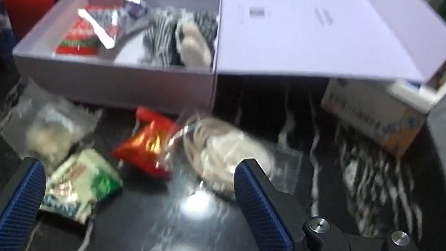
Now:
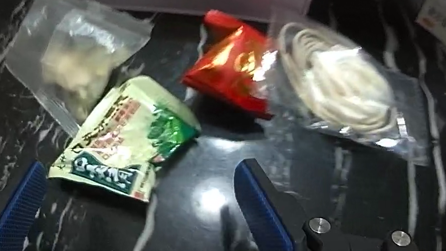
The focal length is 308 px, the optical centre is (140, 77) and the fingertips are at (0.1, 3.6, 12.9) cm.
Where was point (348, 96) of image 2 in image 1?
[229, 167]
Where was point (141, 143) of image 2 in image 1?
[85, 191]
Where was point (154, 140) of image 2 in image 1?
[93, 189]
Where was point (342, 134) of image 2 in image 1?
[222, 194]
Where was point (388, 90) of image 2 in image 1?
[270, 162]
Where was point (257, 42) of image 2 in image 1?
[164, 131]
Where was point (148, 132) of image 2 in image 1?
[90, 185]
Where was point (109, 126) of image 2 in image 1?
[66, 179]
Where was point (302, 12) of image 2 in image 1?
[209, 107]
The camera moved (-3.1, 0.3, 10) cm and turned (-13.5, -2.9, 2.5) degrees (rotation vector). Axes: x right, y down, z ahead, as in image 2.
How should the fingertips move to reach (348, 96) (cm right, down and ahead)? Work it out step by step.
In image 1: (229, 167)
Lens distortion: too large to triangulate
Depth ~ 14.5 cm
Right of the camera ~ 11.8 cm
Down from the camera ~ 1.0 cm
Offset = (right, down, depth) - fingertips = (11.8, 1.0, 14.5) - (0.1, 3.6, 12.9) = (11.7, -2.6, 1.6) cm
Between the fingers? no
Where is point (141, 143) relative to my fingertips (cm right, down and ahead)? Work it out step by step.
In image 1: (85, 191)
Lens distortion: too large to triangulate
Depth ~ 15.4 cm
Right of the camera = (x - centre x) * depth / focal length = (141 - 140) * 15.4 / 308 = 0.1 cm
Down from the camera = (y - centre y) * depth / focal length = (143 - 77) * 15.4 / 308 = 3.3 cm
Offset = (right, down, depth) - fingertips = (0.1, 3.3, 15.4) - (0.1, 3.6, 12.9) = (0.0, -0.3, 2.5) cm
Between the fingers? no
